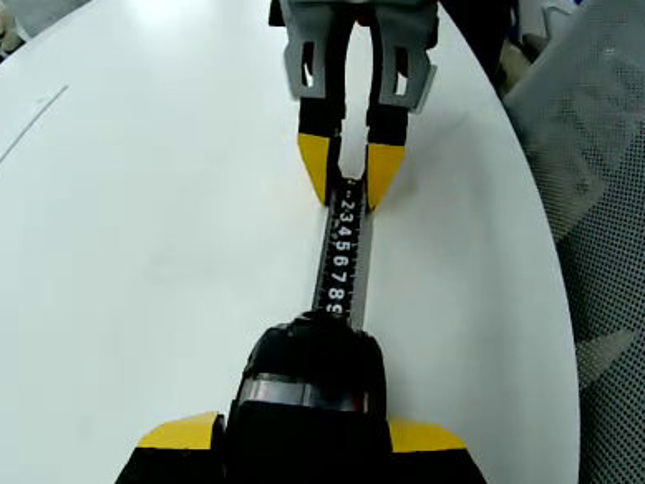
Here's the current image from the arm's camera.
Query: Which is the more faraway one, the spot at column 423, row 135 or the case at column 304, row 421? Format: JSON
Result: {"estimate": "spot at column 423, row 135"}
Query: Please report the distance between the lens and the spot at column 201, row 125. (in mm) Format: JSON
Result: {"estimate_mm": 295}
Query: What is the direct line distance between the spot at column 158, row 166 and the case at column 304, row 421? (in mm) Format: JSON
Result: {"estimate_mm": 251}
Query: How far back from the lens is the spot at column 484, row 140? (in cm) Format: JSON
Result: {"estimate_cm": 27.8}
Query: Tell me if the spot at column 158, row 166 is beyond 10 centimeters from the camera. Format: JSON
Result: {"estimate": true}
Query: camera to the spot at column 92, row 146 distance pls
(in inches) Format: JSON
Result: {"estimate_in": 11.4}
